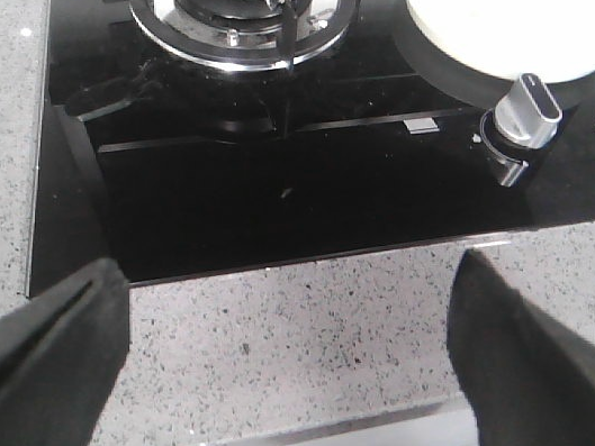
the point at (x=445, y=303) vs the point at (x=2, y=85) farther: the point at (x=2, y=85)
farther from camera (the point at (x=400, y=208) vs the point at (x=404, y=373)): the point at (x=400, y=208)
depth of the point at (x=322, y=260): 32.3 cm
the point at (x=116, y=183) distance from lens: 33.6 cm
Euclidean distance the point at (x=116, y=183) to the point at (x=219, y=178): 6.2 cm
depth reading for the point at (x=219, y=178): 34.4 cm
